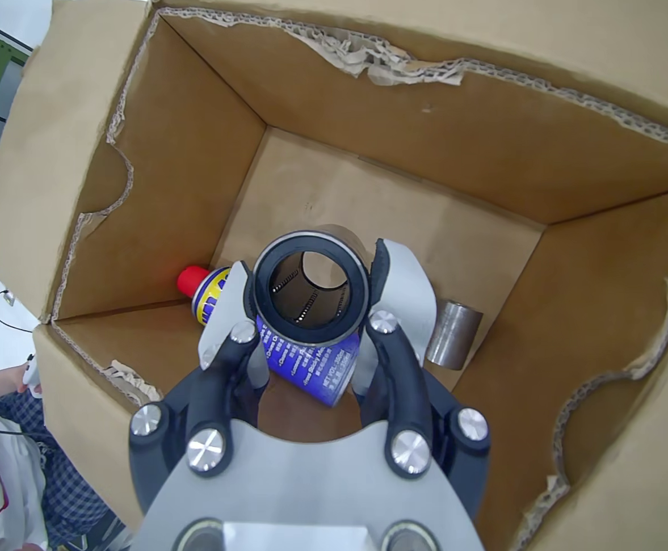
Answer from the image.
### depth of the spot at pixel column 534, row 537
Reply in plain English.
Roughly 10.7 cm from the viewpoint.

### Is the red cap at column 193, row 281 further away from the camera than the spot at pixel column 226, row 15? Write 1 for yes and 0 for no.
1

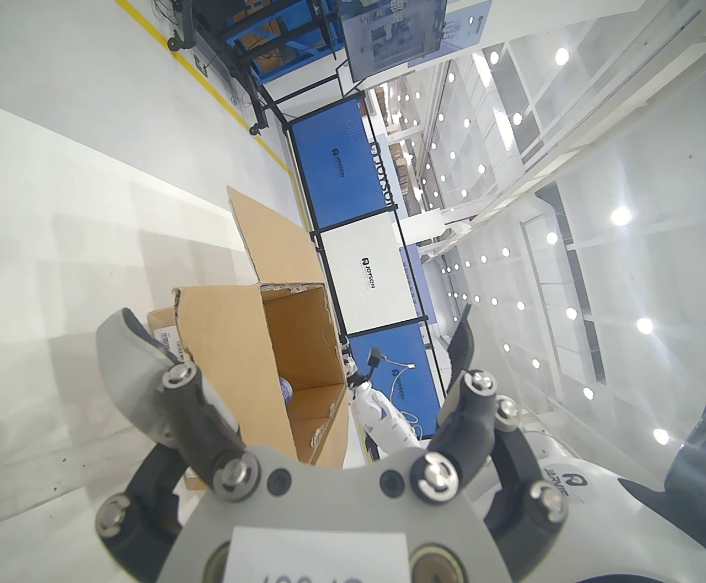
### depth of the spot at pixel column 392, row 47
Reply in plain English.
Roughly 205.5 cm from the viewpoint.

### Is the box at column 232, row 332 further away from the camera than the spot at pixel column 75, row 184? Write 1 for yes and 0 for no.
0

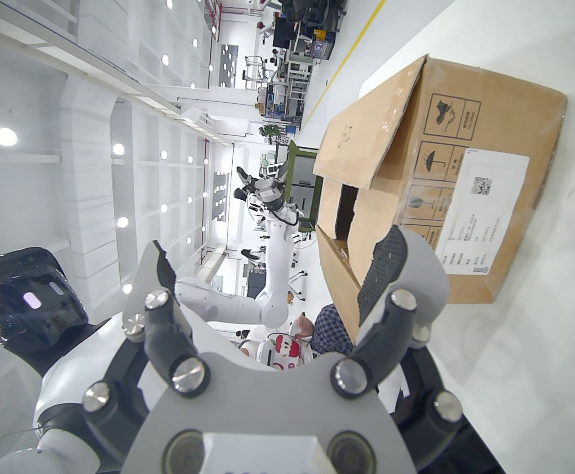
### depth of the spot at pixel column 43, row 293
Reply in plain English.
Roughly 40.5 cm from the viewpoint.

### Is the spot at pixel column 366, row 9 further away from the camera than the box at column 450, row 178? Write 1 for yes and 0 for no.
1

